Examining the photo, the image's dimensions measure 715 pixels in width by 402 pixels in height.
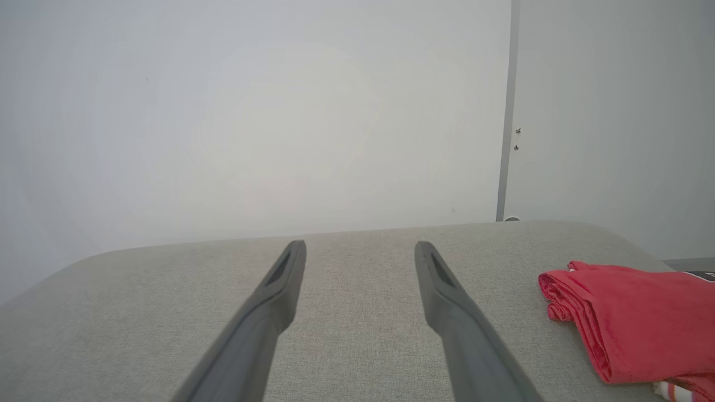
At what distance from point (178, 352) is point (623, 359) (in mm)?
413

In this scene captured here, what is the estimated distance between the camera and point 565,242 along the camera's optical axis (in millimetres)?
401

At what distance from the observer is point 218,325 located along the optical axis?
12.67 inches

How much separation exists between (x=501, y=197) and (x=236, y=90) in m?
0.652

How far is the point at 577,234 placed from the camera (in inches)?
16.66

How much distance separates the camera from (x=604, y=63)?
0.546 meters

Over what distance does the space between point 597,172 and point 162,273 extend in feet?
3.009

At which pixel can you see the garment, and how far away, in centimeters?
(630, 326), 23.0 centimeters

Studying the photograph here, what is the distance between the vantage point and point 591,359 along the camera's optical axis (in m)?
0.223

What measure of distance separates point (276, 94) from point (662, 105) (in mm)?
836

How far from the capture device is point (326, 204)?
692 mm

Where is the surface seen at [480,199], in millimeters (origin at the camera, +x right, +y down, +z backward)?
(300, -2, -664)

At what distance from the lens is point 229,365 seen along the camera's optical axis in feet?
0.207

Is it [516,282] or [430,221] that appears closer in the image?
[516,282]

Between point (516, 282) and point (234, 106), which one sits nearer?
point (516, 282)

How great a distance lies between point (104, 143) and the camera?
0.647 metres

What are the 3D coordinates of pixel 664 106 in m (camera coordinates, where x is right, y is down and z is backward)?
(0.668, -0.203, -0.562)

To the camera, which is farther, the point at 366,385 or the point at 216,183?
the point at 216,183
